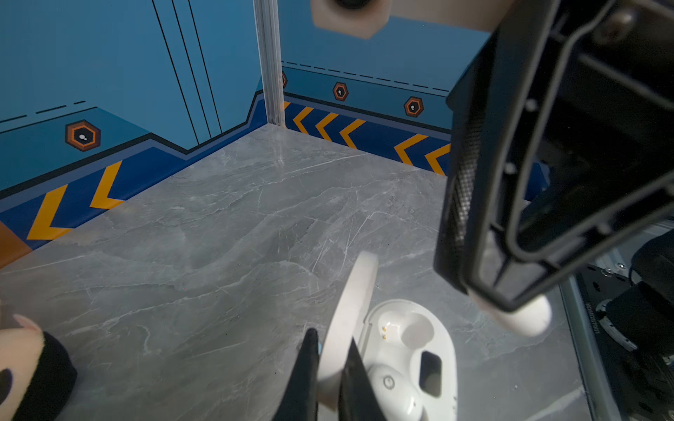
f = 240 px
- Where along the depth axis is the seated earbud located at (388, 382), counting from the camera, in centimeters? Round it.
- 9 centimeters
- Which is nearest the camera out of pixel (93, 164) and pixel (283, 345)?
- pixel (283, 345)
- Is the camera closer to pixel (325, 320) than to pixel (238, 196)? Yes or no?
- yes
